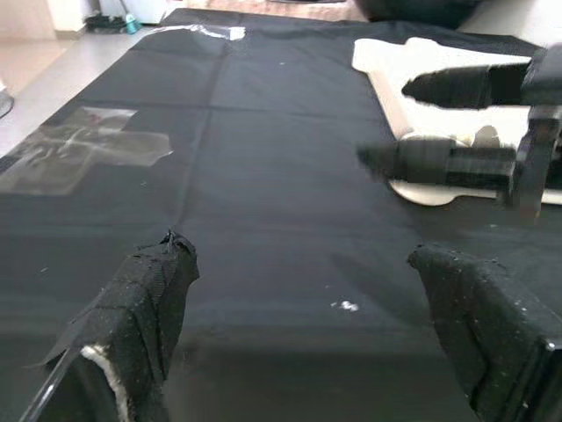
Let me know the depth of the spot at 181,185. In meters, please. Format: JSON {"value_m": 0.255}
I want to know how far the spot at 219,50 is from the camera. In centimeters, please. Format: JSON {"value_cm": 52.3}
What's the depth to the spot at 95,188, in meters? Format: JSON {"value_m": 0.240}
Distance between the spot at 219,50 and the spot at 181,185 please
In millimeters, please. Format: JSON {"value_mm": 345}
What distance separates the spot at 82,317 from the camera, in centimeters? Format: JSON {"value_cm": 6.3}
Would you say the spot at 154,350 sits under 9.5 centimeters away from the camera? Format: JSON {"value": true}
